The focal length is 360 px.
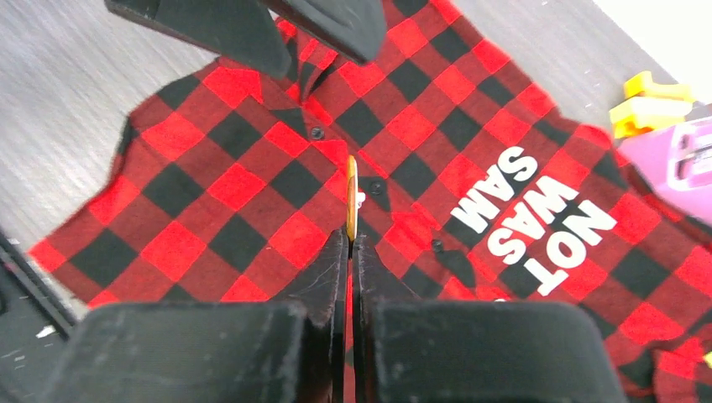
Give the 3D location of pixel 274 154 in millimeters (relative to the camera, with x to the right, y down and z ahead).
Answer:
(-83, -47, 360)

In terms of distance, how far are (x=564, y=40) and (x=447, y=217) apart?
305 mm

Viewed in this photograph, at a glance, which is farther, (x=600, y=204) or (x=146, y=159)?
(x=600, y=204)

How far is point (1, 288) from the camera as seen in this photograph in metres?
0.292

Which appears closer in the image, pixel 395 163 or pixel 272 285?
pixel 272 285

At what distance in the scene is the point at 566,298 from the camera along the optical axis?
1.197 ft

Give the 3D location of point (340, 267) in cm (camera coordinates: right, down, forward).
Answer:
(-0.5, 1.9, 10.6)

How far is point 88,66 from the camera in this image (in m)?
0.352

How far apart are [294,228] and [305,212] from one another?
0.061 feet

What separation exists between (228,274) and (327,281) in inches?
10.14

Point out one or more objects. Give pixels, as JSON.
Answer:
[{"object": "brooch", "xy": [352, 197]}]

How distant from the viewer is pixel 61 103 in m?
0.339

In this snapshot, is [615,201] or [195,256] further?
[615,201]

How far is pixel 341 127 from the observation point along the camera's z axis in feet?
1.238

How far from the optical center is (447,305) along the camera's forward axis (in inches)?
1.37

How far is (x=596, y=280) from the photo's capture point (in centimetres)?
35.9

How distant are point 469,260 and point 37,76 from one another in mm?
452

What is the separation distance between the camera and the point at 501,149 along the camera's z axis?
0.392 m
